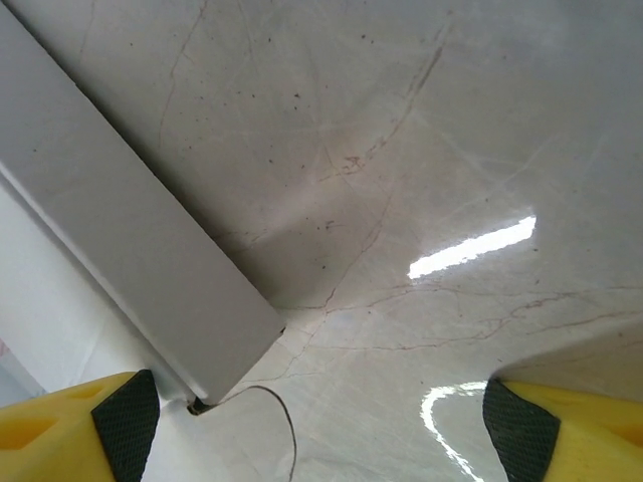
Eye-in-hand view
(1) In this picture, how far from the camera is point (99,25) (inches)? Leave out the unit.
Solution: 3.4
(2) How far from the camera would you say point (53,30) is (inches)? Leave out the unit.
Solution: 3.8
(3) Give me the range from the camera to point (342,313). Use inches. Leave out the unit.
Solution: 3.9
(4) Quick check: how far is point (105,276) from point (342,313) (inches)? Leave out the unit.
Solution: 2.2
